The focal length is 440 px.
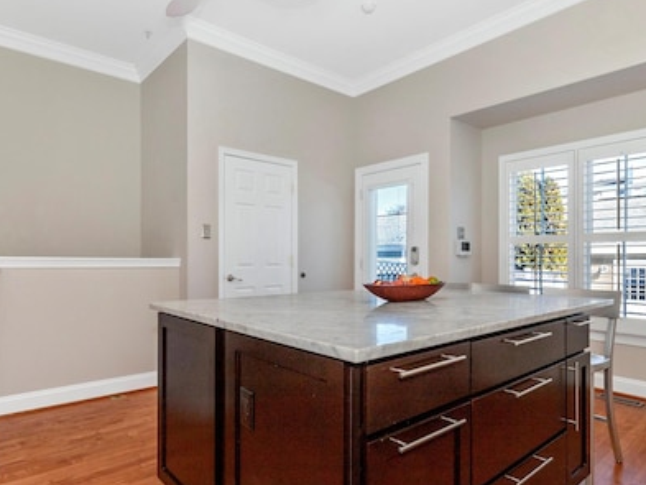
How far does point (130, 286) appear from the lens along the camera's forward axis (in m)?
3.84

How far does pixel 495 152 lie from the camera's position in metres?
4.43

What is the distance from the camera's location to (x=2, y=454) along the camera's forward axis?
2.56 meters

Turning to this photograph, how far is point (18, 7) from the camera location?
3.59 metres

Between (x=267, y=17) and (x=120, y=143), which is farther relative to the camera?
(x=120, y=143)

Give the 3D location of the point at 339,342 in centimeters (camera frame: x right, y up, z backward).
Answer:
(4, -25, -110)

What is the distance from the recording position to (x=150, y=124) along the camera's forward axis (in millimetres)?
4513

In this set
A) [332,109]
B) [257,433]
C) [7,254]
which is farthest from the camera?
[332,109]

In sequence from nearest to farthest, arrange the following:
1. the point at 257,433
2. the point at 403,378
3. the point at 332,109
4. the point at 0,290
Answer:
the point at 403,378 < the point at 257,433 < the point at 0,290 < the point at 332,109

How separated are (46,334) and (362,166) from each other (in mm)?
3429

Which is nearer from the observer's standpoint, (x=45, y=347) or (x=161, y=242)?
(x=45, y=347)

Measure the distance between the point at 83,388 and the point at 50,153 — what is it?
221cm

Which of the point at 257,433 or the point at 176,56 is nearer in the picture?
the point at 257,433

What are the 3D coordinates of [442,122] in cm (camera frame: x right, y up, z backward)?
(113, 113, -420)

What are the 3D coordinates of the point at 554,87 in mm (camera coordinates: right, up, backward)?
(1782, 1183, -3428)

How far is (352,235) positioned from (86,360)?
9.57ft

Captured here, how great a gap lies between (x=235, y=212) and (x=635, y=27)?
334 centimetres

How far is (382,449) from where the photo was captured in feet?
3.57

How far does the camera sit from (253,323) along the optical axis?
4.57ft

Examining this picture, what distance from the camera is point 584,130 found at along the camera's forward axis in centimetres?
385

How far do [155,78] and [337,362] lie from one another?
423cm

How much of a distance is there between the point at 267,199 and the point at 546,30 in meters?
2.74

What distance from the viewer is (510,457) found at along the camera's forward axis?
4.98 ft
